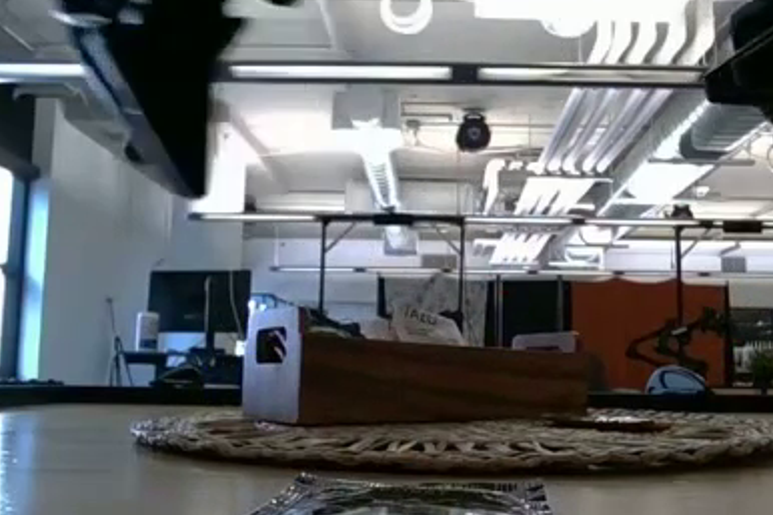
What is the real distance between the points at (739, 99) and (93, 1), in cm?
23.6
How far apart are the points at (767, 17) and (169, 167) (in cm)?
30.8
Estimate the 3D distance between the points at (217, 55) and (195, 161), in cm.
4.5
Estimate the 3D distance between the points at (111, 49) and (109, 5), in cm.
4.9
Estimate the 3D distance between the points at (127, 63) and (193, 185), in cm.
5.5
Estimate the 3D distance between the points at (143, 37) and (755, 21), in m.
0.290
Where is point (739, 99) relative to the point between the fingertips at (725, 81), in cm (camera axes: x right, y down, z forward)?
1.0, 0.3, 1.0
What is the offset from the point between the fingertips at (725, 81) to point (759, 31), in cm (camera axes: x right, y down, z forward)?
5.8, -5.8, 9.0
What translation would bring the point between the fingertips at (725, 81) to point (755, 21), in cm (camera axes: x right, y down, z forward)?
5.5, -6.2, 8.9
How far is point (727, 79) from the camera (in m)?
0.251
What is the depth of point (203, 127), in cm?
27.8
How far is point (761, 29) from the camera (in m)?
0.333
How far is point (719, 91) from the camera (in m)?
0.251
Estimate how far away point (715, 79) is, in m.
0.250
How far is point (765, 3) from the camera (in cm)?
30.6
